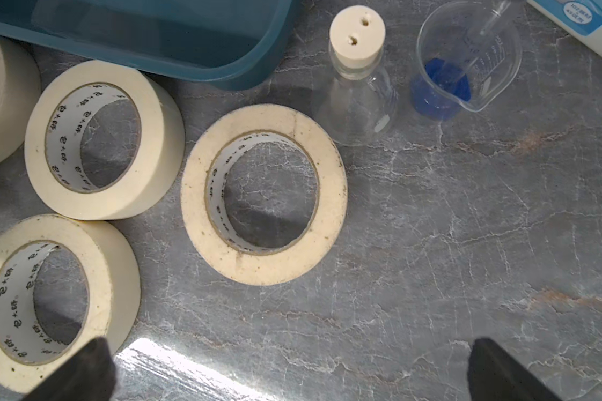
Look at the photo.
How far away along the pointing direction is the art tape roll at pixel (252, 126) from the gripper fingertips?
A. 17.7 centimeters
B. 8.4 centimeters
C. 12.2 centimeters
A.
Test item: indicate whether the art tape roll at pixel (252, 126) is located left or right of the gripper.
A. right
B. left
B.
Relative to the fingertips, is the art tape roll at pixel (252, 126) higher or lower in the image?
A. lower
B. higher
B.
